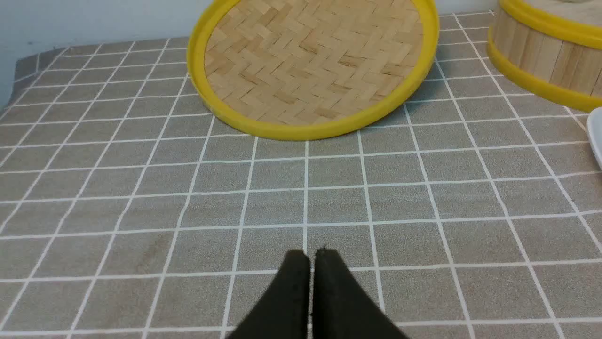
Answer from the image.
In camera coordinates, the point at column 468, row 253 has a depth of 11.1 inches.
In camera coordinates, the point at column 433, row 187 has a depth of 13.1 inches.
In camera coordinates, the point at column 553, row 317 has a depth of 9.6 inches.
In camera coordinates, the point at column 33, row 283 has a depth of 11.5 inches.
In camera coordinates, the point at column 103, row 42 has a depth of 24.1 inches.
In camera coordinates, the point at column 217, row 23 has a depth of 19.7 inches.
